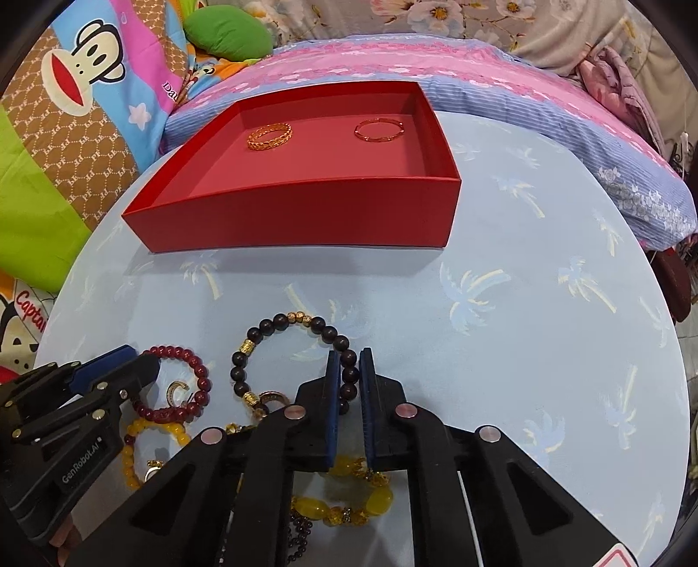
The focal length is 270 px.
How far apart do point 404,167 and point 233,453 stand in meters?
0.23

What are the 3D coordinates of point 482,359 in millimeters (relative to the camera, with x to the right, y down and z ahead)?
(65, 32, 120)

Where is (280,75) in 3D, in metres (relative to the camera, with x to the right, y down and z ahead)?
(-0.132, -0.414, 0.378)

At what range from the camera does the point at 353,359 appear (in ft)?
0.41

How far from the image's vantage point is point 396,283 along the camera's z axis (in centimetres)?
14.8

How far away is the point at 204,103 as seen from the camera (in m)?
0.36

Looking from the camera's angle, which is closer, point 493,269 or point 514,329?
point 514,329

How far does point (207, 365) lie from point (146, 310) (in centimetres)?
8.1

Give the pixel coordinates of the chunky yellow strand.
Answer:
(345, 512)

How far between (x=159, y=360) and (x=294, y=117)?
1.052 feet

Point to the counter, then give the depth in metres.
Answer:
[524,305], 0.132 metres

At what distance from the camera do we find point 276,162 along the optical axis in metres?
0.24

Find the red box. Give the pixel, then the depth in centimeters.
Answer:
[306,218], 14.8 centimeters

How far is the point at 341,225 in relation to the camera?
150mm

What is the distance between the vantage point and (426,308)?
13.8 centimetres

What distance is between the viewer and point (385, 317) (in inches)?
5.43

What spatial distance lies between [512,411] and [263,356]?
0.13 metres

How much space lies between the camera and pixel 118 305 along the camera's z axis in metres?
0.17

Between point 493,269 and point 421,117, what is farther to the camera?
point 421,117
